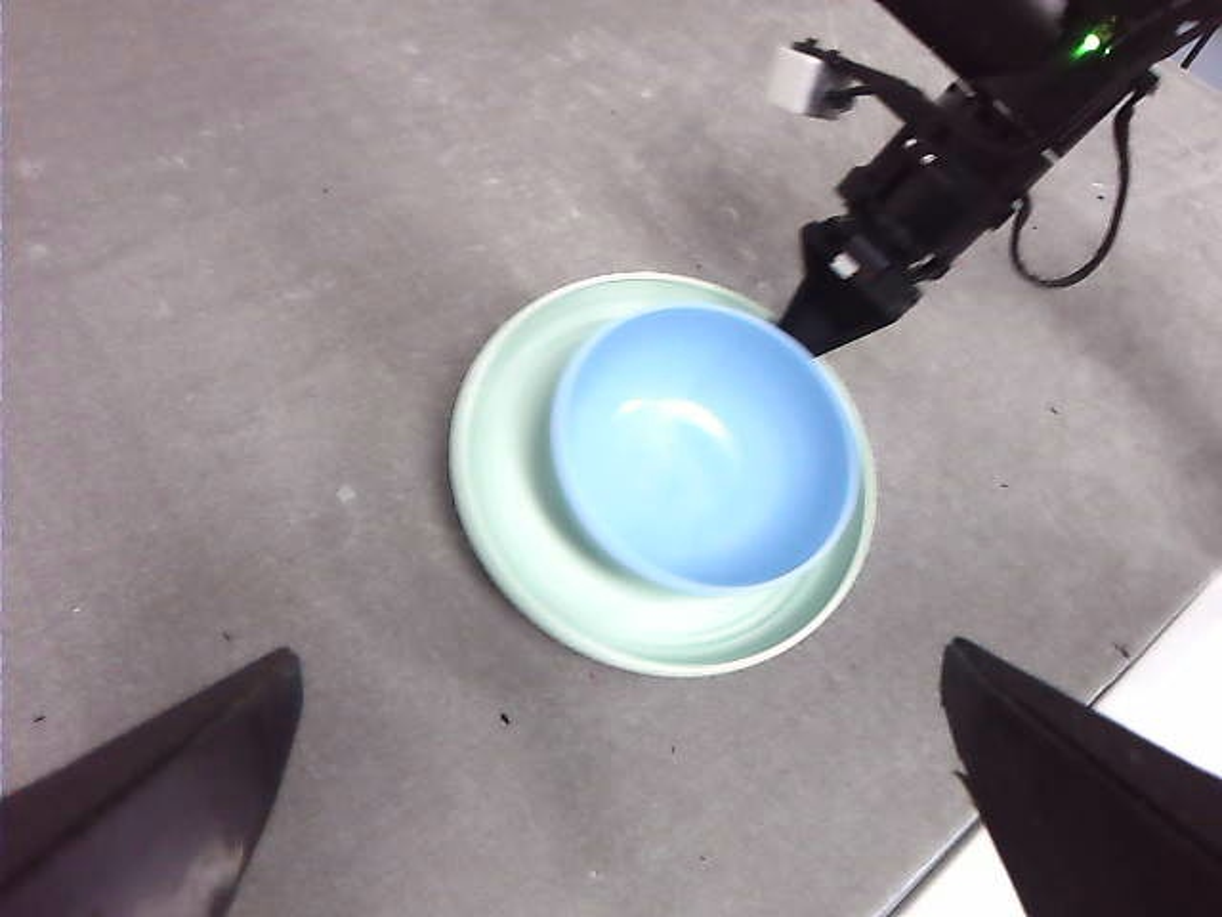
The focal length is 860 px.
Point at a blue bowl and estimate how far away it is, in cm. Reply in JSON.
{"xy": [707, 459], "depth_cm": 44.7}
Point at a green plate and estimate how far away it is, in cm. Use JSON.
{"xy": [634, 625], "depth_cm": 38.7}
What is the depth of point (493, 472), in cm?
40.3
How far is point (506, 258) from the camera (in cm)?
53.6
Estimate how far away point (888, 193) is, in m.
0.403
